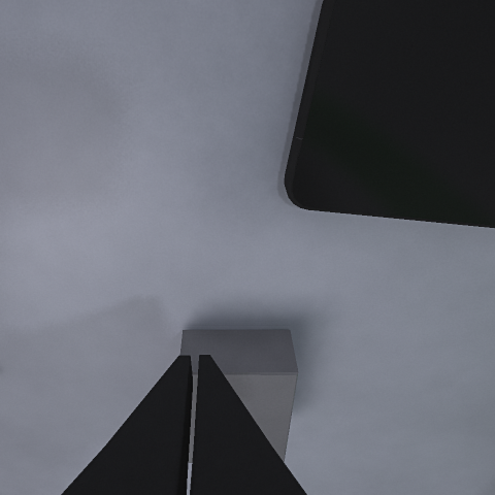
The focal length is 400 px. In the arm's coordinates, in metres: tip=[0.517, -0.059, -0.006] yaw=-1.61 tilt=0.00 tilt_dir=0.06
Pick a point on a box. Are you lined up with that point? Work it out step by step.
Box: pixel (251, 375)
Spot straight below the gripper: (203, 254)
Gap right in the image ≈ 0.019 m
Gap up in the image ≈ -0.046 m
Image right, in the arm's axes = (cos(yaw), sin(yaw)) = (cos(-1.61), sin(-1.61)) = (-0.039, -0.999)
Image up, in the arm's axes = (-sin(yaw), cos(yaw)) = (0.999, -0.039)
Move = gap right × image right + gap up × image up = 0.019 × (-0.039, -0.999) + (-0.046) × (0.999, -0.039) = (-0.047, -0.017) m
New position = tip + move = (0.517, -0.059) + (-0.047, -0.017) = (0.470, -0.076) m
Length of the move = √((-0.047)² + (-0.017)²) = 0.050 m
Lined up (within 0.02 m)? 0.050 ≥ 0.02, so no
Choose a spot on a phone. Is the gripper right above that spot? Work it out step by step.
Phone: pixel (480, 114)
Spot straight below the gripper: (203, 254)
Gap right in the image ≈ 0.091 m
Gap up in the image ≈ 0.057 m
Image right, in the arm's axes = (cos(yaw), sin(yaw)) = (cos(-1.61), sin(-1.61)) = (-0.039, -0.999)
Image up, in the arm's axes = (-sin(yaw), cos(yaw)) = (0.999, -0.039)
Move = gap right × image right + gap up × image up = 0.091 × (-0.039, -0.999) + 0.057 × (0.999, -0.039) = (0.053, -0.093) m
New position = tip + move = (0.517, -0.059) + (0.053, -0.093) = (0.570, -0.152) m
Length of the move = √(0.053² + (-0.093)²) = 0.107 m
Lined up (within 0.02 m)? 0.107 ≥ 0.02, so no
